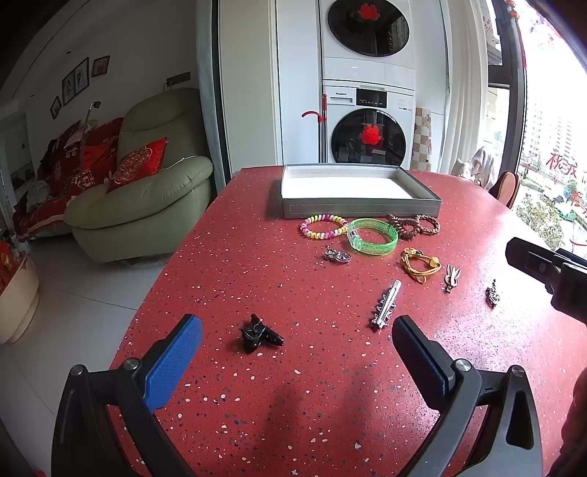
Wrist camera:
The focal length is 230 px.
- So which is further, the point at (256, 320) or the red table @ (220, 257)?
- the red table @ (220, 257)
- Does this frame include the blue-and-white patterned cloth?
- no
